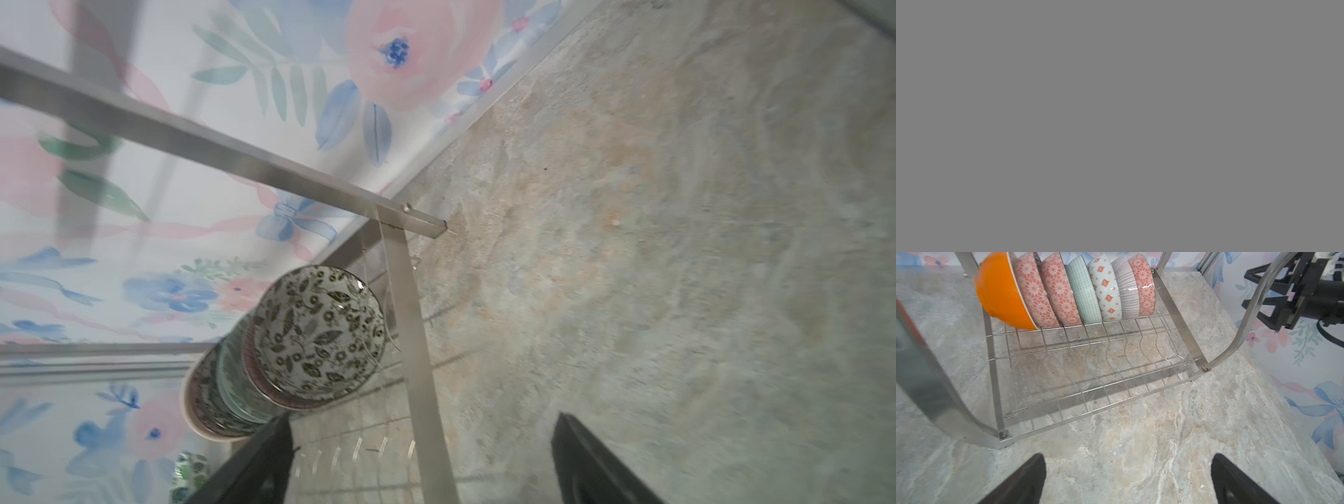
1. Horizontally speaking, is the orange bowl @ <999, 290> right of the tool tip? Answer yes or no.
No.
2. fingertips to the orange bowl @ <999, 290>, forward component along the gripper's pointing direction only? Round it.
The orange bowl @ <999, 290> is 7 inches ahead.
